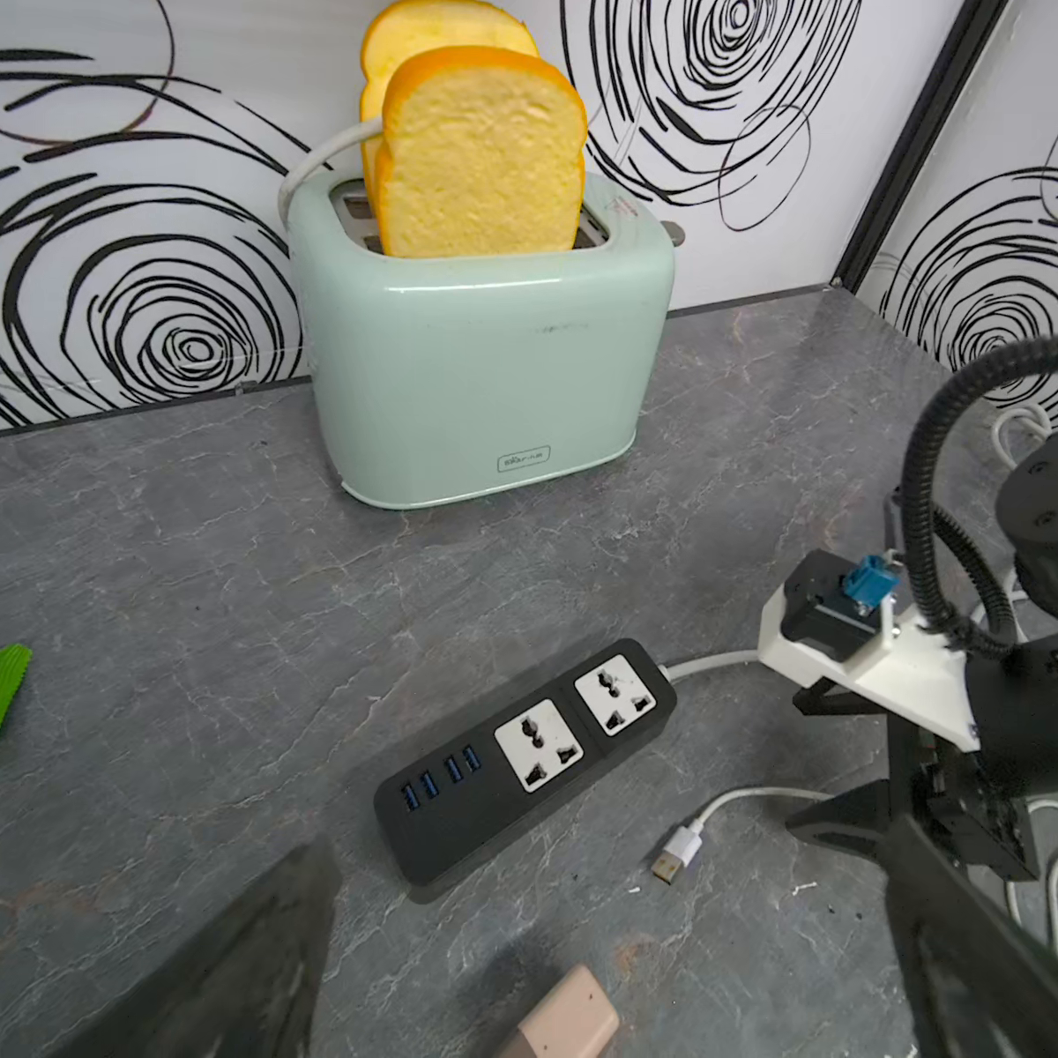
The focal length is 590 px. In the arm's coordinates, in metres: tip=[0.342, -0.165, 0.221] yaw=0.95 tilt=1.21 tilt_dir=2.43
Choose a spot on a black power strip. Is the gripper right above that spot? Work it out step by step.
Black power strip: at (505, 773)
Where the gripper would land: (494, 1015)
Offset right in the image ≈ -0.007 m
Offset up in the image ≈ 0.084 m
Image right, in the arm's axes = (cos(yaw), sin(yaw)) = (cos(0.95), sin(0.95)) = (0.582, 0.813)
Image up, in the arm's axes = (-sin(yaw), cos(yaw)) = (-0.813, 0.582)
Move = offset right · image right + offset up · image up = -0.007 · (0.582, 0.813) + 0.084 · (-0.813, 0.582) = (-0.072, 0.043) m
New position = tip + move = (0.342, -0.165) + (-0.072, 0.043) = (0.270, -0.122) m
Length of the move = √((-0.072)² + 0.043²) = 0.084 m
Lined up (within 0.02 m)? 0.084 ≥ 0.02, so no
